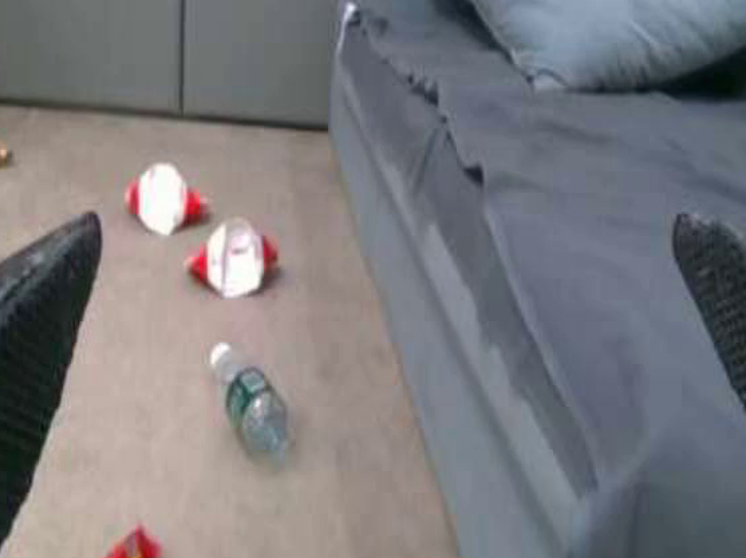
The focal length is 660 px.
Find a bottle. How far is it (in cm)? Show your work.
Position in the image: (255, 407)
Edges: (226, 414), (272, 388)
Span in pixels = sqrt((272 - 226)**2 + (414 - 388)**2) = 53 px
Physical span ~ 5.7 cm
Distance from the camera = focal length * physical span / span in pixels = 660 * 5.7 / 53 = 71.0 cm
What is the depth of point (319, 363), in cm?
91.9
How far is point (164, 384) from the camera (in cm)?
83.5
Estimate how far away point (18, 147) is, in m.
1.449
